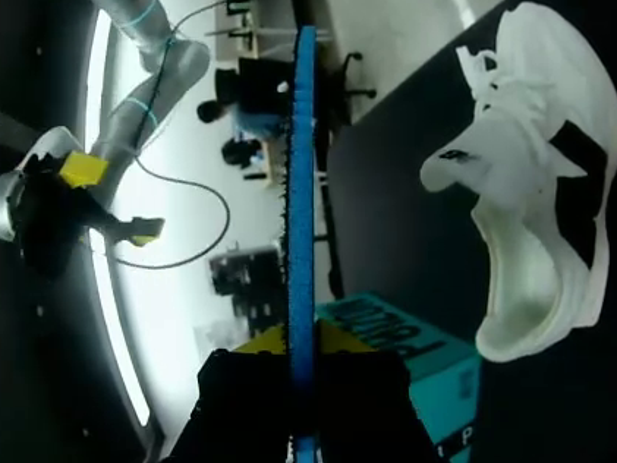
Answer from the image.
Where along the depth axis is pixel [386, 264], counting from the camera? (Unit: meters) Round it. 0.6
I need the actual distance from pixel [69, 283] to pixel [386, 264], not the on-screen one. (Unit: meters) Round it. 3.3
Depth reading at pixel [145, 362]? (Unit: meters) Round it. 3.0
Which has the lower depth value, pixel [545, 76] or pixel [116, 326]? pixel [545, 76]
Between pixel [545, 76] and pixel [116, 326], how far is it? (Unit: meters) Round it. 3.3
